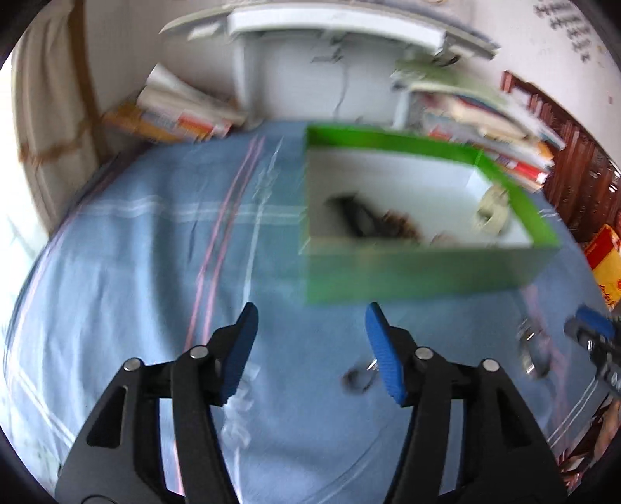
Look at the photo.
1. closer to camera: the spot at (x=355, y=102) or the green box at (x=407, y=271)?
The green box at (x=407, y=271).
2. Looking at this photo, what's the depth of the spot at (x=372, y=135)?
27.9 centimeters.
3. which one is more distant the spot at (x=128, y=210) or the spot at (x=341, y=45)
The spot at (x=341, y=45).
